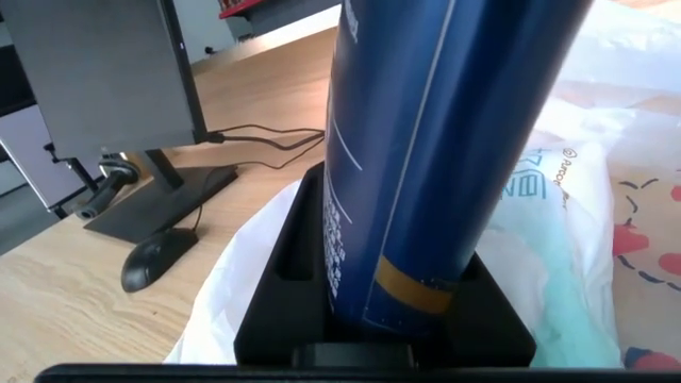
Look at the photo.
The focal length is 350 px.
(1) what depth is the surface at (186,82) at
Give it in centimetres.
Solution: Around 34.1cm.
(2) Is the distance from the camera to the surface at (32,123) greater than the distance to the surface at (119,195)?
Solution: Yes.
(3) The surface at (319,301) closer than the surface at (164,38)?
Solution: Yes.
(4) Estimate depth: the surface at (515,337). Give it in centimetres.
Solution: 6.7cm, roughly.
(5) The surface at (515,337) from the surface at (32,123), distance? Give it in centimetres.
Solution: approx 125.8cm
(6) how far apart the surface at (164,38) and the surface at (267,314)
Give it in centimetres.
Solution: It's about 34.2cm.
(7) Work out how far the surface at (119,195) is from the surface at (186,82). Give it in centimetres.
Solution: Estimated: 44.0cm.
